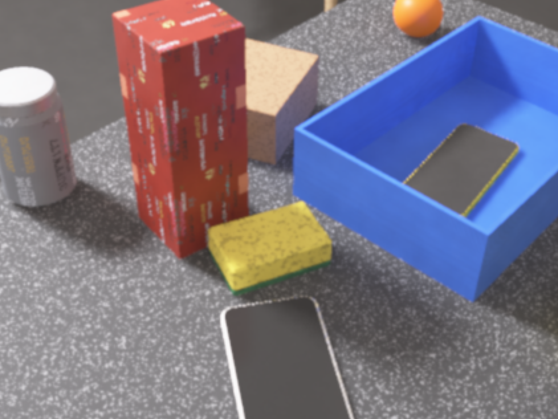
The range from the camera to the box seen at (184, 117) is 62.4 cm.
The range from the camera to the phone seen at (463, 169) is 78.8 cm.
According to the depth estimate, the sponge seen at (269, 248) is 67.7 cm from the camera.
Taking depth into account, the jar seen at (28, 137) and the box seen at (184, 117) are 15.6 cm apart.
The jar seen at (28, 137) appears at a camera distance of 70.3 cm.
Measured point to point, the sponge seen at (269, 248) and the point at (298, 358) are 10.1 cm apart.
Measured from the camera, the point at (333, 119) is 75.7 cm away.
